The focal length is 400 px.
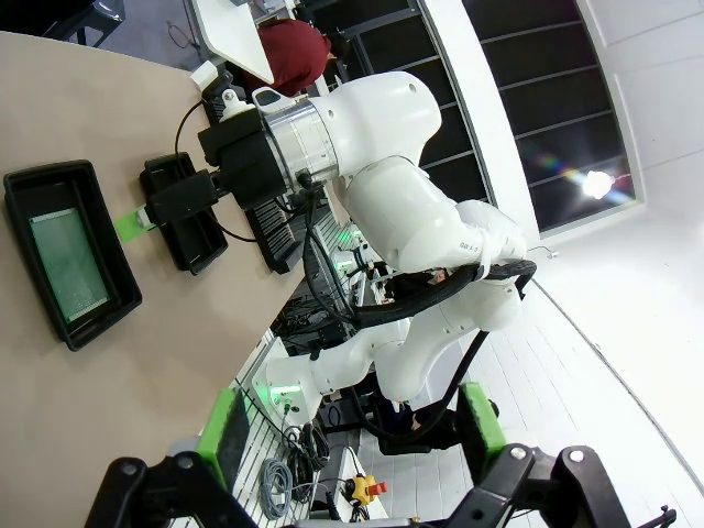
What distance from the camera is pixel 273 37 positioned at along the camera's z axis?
6.719ft

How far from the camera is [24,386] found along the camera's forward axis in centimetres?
26.4

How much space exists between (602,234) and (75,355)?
5.54 m

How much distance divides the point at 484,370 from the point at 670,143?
3571 mm

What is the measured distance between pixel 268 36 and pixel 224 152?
2.16 metres

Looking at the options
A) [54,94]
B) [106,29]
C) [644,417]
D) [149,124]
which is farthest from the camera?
[644,417]

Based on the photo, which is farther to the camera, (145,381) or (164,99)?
(164,99)

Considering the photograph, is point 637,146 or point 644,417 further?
point 637,146

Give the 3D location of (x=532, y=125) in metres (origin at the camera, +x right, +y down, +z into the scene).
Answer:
(2.437, -1.939, 4.753)

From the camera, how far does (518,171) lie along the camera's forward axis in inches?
194.65

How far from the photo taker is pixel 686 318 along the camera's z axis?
2570mm

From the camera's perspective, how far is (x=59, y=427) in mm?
288

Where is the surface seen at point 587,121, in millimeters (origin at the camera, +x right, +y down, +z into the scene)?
(3260, -2048, 4565)

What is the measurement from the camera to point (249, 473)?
0.79 m

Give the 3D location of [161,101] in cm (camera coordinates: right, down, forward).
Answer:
(-35.7, -31.3, 63.7)

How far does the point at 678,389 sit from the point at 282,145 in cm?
317.9

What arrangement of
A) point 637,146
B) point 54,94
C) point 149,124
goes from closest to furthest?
point 54,94
point 149,124
point 637,146

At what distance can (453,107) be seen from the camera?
16.184 feet

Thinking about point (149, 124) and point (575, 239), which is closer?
point (149, 124)

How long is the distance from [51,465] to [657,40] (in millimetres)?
5360

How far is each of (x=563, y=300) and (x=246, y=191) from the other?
4.24 meters

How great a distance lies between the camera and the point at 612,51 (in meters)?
3.85

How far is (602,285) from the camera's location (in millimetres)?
3702
